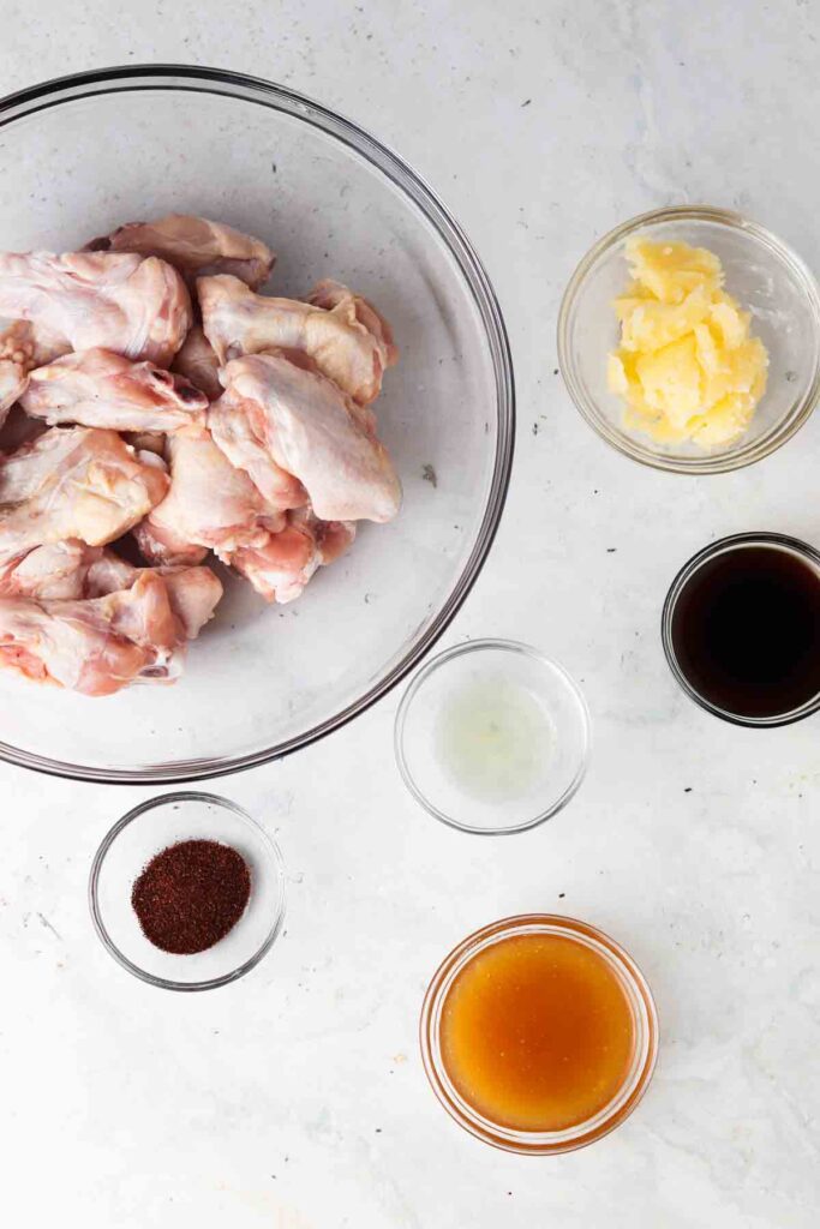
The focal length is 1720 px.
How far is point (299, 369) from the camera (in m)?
0.526
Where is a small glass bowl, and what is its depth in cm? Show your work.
Pixel: (638, 1017)
Opposite edges: (534, 913), (548, 1155)
Apparent size = sqrt((548 - 534)**2 + (1155 - 913)**2) = 242 px
Real size ~ 8.7 cm
Distance from the camera = focal length * real size / apparent size = 1720 * 8.7 / 242 = 61.8 cm
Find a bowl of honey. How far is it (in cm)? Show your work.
Pixel: (539, 1033)
Opposite edges: (509, 918), (568, 1149)
Apparent size = sqrt((568 - 509)**2 + (1149 - 918)**2) = 238 px
Real size ~ 8.7 cm
Distance from the camera = focal length * real size / apparent size = 1720 * 8.7 / 238 = 62.9 cm
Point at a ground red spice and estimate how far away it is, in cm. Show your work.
Pixel: (191, 894)
Opposite edges: (144, 934), (240, 855)
Apparent size = sqrt((240 - 144)**2 + (934 - 855)**2) = 124 px
Real size ~ 4.6 cm
Distance from the camera = focal length * real size / apparent size = 1720 * 4.6 / 124 = 63.8 cm
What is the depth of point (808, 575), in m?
0.601
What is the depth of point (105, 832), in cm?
62.0
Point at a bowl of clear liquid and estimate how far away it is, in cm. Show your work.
Pixel: (494, 736)
Opposite edges: (397, 714), (586, 759)
Apparent size = sqrt((586 - 397)**2 + (759 - 714)**2) = 194 px
Real size ~ 7.2 cm
Distance from the camera = focal length * real size / apparent size = 1720 * 7.2 / 194 = 63.8 cm
